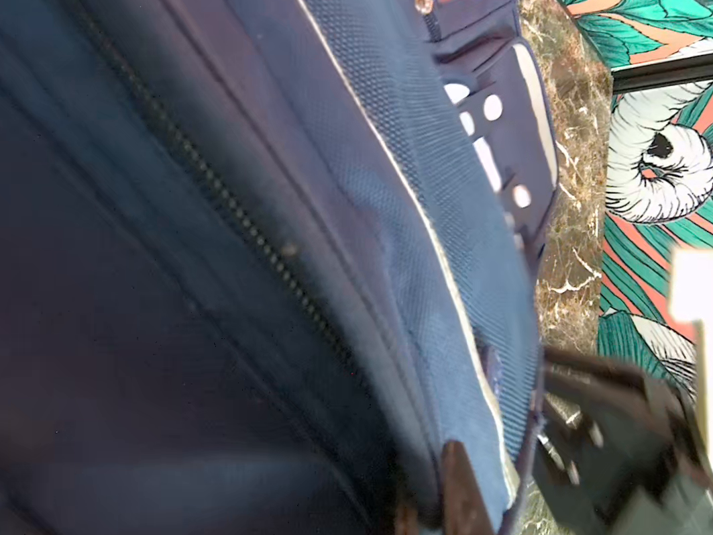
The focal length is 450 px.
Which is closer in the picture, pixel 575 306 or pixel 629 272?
pixel 575 306

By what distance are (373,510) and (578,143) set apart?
0.589 meters

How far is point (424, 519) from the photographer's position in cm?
7.9

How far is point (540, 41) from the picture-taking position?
0.469 m

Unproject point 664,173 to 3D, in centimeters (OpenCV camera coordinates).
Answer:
(49.7, -14.0, 64.8)

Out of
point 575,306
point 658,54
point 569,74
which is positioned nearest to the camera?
point 569,74

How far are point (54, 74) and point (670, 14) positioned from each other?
2.381 ft

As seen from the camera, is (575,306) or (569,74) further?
(575,306)

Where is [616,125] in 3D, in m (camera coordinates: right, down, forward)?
(0.456, -0.233, 0.711)

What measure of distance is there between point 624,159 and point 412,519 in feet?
2.606

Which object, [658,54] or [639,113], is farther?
[639,113]

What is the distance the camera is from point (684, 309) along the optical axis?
0.185 metres

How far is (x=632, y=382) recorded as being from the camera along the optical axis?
0.737 feet

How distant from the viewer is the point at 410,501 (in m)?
0.080

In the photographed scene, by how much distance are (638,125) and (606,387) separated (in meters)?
0.647

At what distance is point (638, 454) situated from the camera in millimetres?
190

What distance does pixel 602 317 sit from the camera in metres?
0.710

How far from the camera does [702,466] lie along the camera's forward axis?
178 millimetres

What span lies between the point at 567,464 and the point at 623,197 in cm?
62.5

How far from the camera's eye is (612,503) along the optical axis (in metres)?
0.196

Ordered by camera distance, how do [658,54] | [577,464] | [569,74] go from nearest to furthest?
1. [577,464]
2. [569,74]
3. [658,54]

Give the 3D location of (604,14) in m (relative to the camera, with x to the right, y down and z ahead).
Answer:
(0.351, -0.334, 0.558)

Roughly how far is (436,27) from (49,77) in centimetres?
22.3
